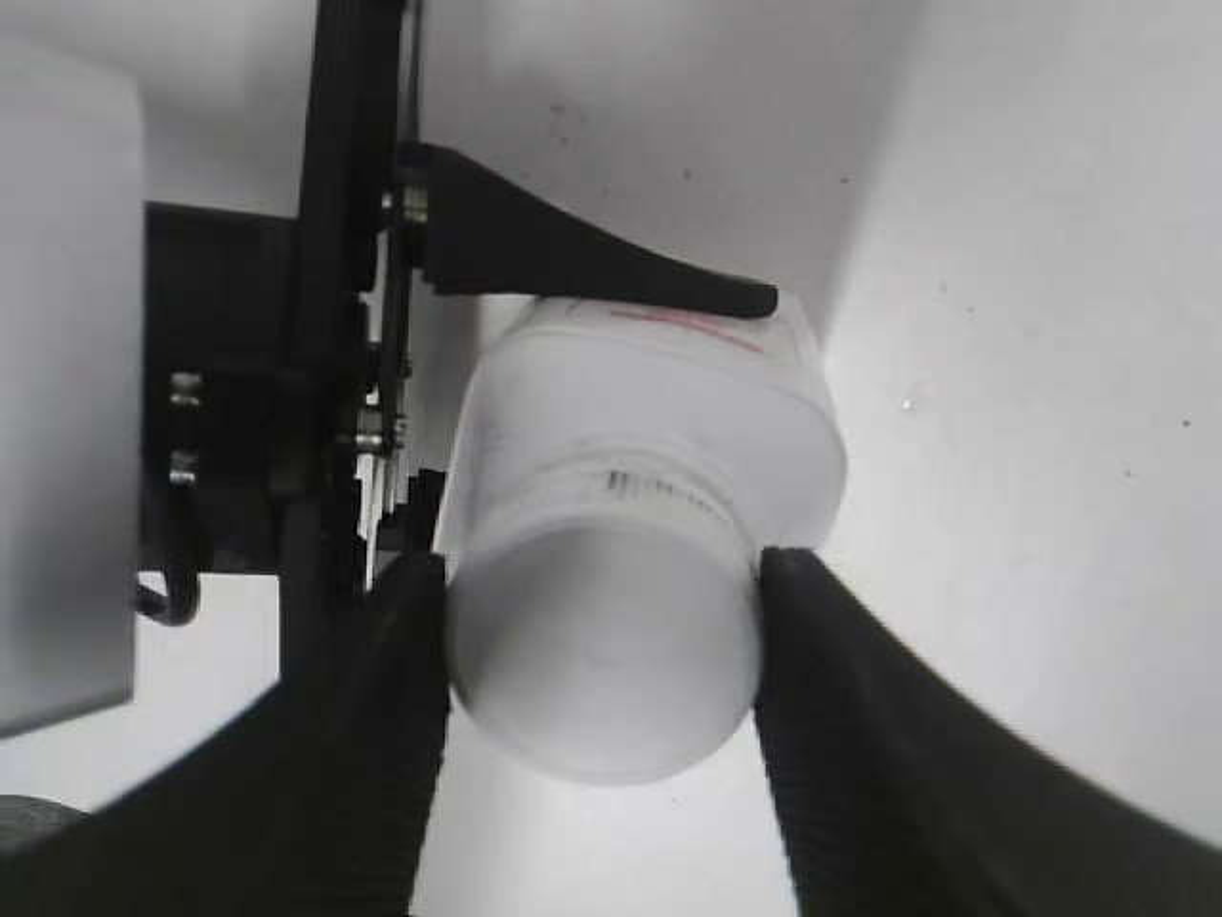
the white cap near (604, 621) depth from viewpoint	110 mm
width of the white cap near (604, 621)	37 mm
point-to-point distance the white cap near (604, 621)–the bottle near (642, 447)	23 mm
